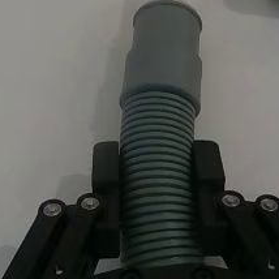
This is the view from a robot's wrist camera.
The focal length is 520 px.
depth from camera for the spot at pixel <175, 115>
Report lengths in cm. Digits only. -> 14.1
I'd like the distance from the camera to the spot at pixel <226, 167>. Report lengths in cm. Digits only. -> 14.2
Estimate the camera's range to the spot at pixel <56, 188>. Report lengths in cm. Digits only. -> 13.6
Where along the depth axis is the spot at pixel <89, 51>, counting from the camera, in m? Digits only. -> 0.158
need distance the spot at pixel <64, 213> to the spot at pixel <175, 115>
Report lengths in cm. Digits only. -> 4.1
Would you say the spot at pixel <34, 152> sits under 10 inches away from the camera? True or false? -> true
